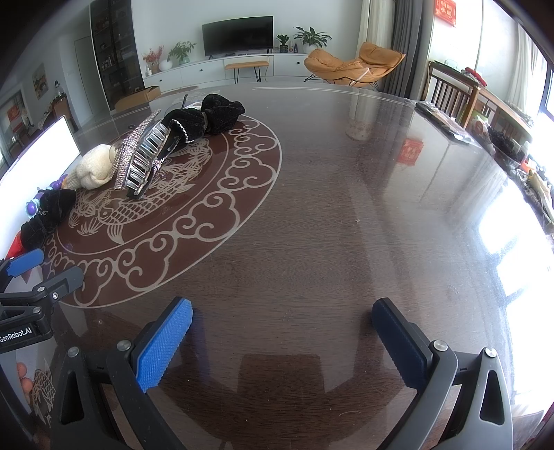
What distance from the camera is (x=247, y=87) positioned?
0.386 meters

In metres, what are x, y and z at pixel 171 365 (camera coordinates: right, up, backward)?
(-0.061, -0.071, -0.093)

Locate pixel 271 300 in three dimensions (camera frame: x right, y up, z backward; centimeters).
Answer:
(-0.5, -3.6, -11.8)

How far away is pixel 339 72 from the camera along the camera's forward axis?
1301mm

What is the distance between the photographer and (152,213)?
159 millimetres

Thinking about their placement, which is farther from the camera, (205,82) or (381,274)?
(205,82)

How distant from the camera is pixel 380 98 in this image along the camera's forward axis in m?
0.377

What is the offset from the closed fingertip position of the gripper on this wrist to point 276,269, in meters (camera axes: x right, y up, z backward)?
(-0.004, 0.017, -0.001)

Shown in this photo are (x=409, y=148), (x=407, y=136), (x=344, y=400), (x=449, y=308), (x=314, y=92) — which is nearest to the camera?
(x=344, y=400)

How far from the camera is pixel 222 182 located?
0.179m

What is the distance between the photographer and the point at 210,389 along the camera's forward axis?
0.087m

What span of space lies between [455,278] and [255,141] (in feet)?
0.783

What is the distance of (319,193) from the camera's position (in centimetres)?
17.0

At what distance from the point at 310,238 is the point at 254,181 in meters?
0.074

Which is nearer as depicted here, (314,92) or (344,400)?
(344,400)

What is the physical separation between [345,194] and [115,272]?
0.647 ft

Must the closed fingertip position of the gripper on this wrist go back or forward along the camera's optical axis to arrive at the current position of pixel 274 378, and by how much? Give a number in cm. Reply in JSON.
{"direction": "back", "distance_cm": 3.7}

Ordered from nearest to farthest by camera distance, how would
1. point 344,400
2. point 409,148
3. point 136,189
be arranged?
point 344,400
point 136,189
point 409,148

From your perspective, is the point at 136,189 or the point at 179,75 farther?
the point at 179,75

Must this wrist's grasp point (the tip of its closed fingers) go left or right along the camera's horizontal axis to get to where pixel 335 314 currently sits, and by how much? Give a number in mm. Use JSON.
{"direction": "right", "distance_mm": 30}

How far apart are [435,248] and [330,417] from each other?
143 mm

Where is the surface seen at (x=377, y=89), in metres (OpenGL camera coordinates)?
(1.192, 1.809, -1.936)

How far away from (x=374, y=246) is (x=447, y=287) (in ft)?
0.224

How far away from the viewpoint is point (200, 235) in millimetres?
145

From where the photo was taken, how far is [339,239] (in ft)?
0.470

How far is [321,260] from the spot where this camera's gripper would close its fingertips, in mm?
33

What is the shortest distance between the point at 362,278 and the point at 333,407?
80 millimetres
